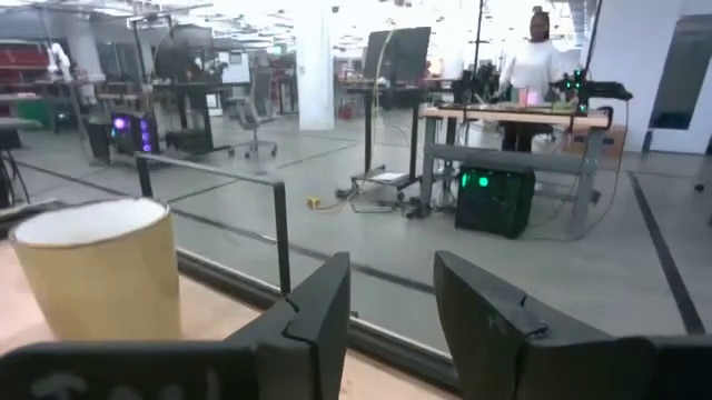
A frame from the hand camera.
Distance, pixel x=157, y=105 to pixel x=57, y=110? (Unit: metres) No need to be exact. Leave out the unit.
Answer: 1.3
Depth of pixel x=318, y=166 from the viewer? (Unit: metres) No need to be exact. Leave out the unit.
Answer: 4.4
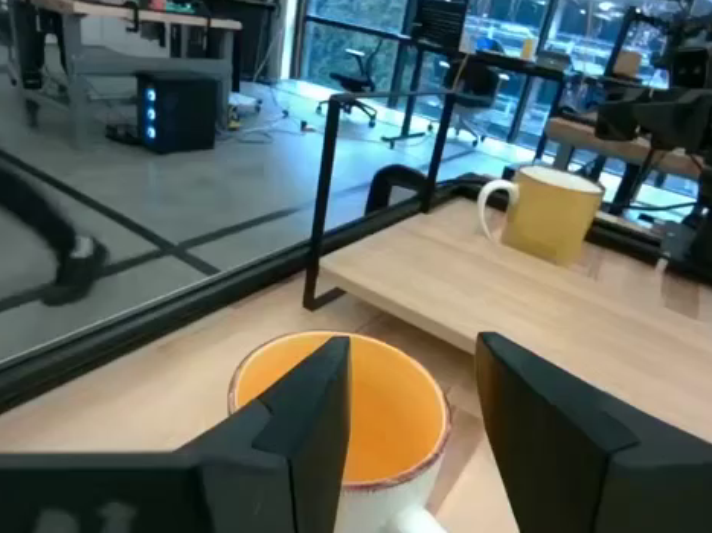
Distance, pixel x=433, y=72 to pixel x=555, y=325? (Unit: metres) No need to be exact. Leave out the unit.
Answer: 4.5
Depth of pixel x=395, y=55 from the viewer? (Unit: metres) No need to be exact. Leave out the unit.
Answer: 4.8
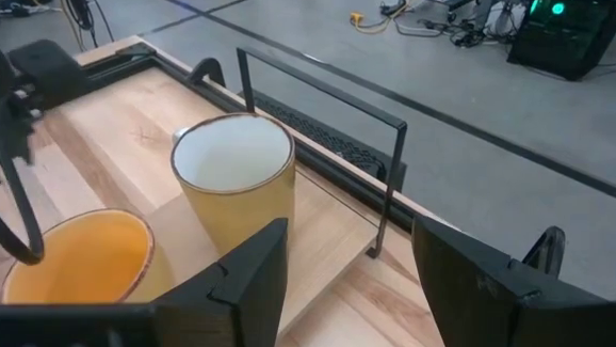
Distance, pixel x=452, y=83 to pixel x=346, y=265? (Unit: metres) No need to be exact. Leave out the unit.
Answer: 2.1
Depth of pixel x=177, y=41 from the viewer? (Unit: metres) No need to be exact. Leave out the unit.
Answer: 2.8
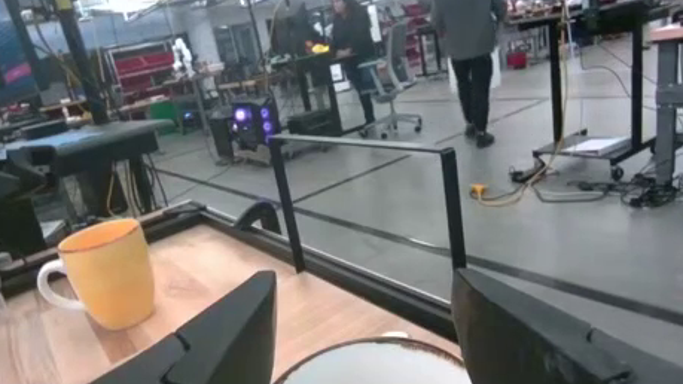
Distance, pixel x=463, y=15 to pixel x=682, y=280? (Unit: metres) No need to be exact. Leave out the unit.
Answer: 2.6
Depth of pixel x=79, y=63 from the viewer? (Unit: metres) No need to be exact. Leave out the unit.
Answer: 1.4
